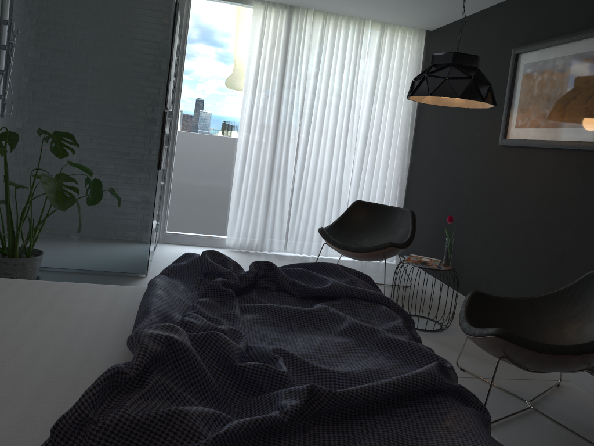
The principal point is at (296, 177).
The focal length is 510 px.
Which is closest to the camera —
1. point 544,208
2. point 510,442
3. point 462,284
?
point 510,442

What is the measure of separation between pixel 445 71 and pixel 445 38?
1.83 metres

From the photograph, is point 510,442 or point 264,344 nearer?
point 264,344

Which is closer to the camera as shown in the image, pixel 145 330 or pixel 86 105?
pixel 145 330

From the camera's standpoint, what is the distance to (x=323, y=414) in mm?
1268

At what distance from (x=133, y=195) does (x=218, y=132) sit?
1513 mm

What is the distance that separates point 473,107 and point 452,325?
5.19ft

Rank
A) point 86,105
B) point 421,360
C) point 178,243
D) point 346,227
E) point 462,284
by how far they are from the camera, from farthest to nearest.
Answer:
1. point 178,243
2. point 346,227
3. point 462,284
4. point 86,105
5. point 421,360

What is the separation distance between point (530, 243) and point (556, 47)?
4.30 feet

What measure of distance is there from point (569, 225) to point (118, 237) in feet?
10.2

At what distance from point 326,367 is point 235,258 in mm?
3496

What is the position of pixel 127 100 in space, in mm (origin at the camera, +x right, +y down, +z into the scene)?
(-1249, -569, 3786)

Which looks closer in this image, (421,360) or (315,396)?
(315,396)

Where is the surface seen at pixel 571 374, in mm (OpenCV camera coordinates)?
(1584, 1135, 2954)

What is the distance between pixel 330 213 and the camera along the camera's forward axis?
17.5 feet

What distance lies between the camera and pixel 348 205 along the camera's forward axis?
5.40 meters

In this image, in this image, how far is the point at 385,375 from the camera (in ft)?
4.89

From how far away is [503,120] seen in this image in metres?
3.83

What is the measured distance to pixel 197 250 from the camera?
4994 mm

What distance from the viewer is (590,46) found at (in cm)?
309

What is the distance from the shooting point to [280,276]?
211 centimetres

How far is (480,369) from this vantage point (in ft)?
9.71

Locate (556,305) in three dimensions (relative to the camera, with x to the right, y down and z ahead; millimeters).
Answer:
(1417, 701, 2797)
